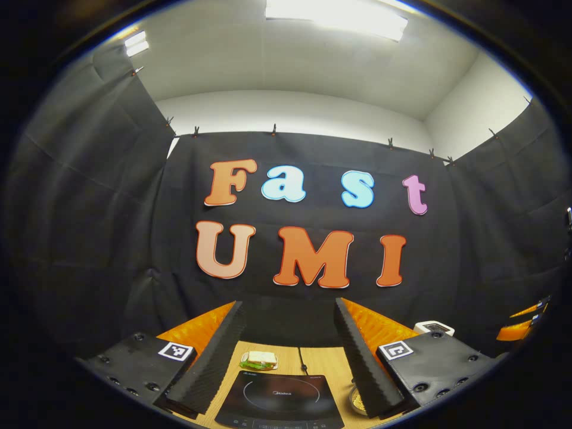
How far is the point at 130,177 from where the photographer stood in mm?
695

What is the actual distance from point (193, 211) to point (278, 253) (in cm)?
51.8

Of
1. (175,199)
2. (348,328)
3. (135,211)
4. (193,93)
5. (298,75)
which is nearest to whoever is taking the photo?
(348,328)

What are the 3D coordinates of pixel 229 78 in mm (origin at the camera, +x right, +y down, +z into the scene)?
(-878, -2385, 2090)

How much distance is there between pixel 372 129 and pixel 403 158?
55.51 inches

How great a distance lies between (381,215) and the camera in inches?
34.47

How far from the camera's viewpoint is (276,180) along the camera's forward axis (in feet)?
3.25

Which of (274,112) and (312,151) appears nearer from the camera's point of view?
(312,151)

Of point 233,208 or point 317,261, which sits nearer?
point 317,261

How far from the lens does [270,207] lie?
91.9 centimetres

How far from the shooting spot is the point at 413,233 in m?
0.82

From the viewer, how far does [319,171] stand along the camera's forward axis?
101.1 centimetres

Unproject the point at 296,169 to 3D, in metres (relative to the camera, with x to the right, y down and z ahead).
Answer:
(0.058, -0.284, 1.022)

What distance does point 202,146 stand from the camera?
1133mm

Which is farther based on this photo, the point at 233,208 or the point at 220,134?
the point at 220,134

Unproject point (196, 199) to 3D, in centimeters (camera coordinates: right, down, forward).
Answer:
(-48.7, -9.1, 94.9)

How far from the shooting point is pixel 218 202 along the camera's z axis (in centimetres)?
93.6

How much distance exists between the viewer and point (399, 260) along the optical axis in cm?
78.0

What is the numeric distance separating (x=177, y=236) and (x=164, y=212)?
171 millimetres

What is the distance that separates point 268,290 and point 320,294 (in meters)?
0.23

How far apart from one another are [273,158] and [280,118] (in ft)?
5.06

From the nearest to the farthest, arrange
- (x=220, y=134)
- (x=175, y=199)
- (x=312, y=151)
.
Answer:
(x=175, y=199)
(x=312, y=151)
(x=220, y=134)

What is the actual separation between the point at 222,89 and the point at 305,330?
356.2cm
